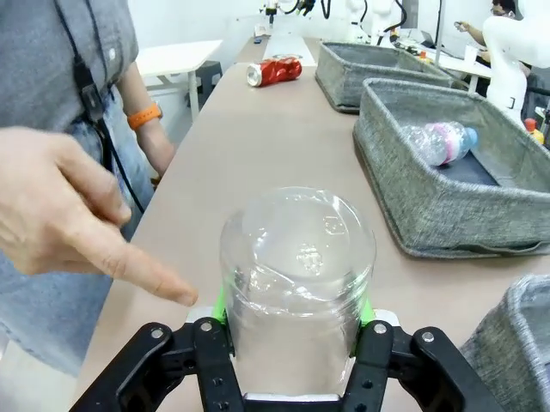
The vector from the cup at [296, 275] to point [180, 85] has a length of 46 in.
The vector from point [160, 222] to point [348, 234] has a length of 9 in.
The vector from point [330, 55] to point [40, 79] has a length of 20 in.
The vector from point [64, 57] to point [365, 349] has a length of 13 in.
Along the camera's viewing axis, the cup at [296, 275] is 4 in out.
The range from the camera to point [160, 222] is 12 in.
